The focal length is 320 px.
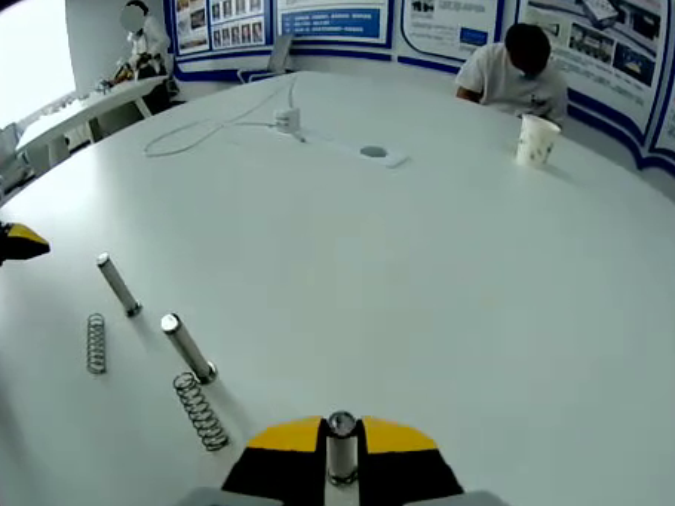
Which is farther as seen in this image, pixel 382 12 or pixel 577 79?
pixel 382 12

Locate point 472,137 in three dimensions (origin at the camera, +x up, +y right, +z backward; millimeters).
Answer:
(224, 255, -529)

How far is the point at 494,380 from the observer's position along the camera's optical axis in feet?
0.58

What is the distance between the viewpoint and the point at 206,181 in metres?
0.38

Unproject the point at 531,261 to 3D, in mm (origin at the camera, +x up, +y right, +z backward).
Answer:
(-6, 191, -265)

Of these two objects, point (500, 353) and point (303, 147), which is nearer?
point (500, 353)

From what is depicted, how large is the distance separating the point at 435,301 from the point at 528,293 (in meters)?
0.09

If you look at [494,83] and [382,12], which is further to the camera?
[382,12]

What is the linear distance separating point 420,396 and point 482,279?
12.4cm

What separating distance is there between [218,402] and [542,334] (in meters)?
0.24

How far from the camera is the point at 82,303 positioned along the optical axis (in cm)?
21.9

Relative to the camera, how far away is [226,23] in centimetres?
260.4

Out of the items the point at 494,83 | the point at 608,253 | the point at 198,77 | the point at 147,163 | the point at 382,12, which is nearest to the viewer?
the point at 608,253

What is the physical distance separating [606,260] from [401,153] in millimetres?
320

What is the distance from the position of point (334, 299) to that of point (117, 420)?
18.2cm

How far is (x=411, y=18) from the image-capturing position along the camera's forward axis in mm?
1652

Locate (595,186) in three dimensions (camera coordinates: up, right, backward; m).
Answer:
(0.135, 0.484, -0.431)

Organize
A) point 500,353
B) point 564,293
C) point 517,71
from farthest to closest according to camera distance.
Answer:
point 517,71
point 564,293
point 500,353

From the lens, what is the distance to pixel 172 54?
3.47m

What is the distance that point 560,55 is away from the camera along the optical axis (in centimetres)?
120.1

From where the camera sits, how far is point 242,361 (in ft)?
0.62

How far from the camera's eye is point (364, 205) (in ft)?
1.07

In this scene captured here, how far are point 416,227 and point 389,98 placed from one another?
21.99 inches
